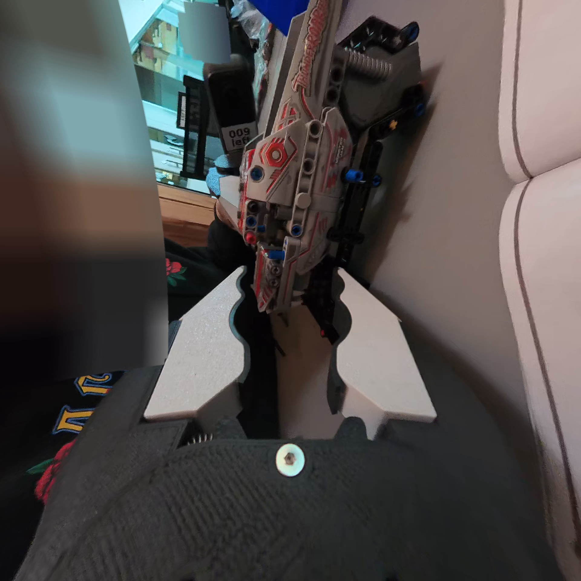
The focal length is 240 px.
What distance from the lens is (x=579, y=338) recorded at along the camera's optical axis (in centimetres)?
6.6

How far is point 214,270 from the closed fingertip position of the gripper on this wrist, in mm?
266

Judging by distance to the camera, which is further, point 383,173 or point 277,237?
point 383,173

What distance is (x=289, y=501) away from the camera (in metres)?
0.04

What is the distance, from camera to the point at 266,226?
0.14 m

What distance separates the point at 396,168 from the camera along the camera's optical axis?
0.16 meters

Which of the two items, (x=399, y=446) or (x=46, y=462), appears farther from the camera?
(x=46, y=462)

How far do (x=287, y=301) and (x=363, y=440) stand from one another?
0.321ft

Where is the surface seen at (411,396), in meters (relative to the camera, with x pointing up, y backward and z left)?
(-0.029, -0.066, -0.033)

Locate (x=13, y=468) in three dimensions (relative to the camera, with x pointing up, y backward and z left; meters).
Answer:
(-0.130, -0.178, 0.202)

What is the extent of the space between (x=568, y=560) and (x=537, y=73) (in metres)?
0.16

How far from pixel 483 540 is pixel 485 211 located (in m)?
0.11

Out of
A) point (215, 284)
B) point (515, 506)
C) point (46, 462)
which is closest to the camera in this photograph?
point (515, 506)

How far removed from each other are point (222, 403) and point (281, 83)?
0.16 meters

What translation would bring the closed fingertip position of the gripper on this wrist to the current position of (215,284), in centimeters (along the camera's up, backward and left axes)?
(-0.6, -20.7, 11.1)

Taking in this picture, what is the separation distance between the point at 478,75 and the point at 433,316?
4.41 inches

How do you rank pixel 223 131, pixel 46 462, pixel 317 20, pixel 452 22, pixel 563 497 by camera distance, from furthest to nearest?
pixel 223 131
pixel 46 462
pixel 452 22
pixel 317 20
pixel 563 497

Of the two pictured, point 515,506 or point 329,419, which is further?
point 329,419

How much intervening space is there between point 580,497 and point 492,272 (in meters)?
0.07

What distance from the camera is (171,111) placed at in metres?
4.46

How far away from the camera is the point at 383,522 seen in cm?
4.2

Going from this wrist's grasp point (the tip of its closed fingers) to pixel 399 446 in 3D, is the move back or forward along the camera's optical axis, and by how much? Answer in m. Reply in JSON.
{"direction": "back", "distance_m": 0.101}

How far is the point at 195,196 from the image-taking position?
3.004 feet

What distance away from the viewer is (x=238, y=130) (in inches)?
10.64

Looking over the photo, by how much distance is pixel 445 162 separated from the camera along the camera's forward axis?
123 millimetres

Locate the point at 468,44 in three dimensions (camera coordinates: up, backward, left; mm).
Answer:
(118, -117, -85)

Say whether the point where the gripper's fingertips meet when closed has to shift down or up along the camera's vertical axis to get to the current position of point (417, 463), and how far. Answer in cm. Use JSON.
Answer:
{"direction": "down", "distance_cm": 4.9}
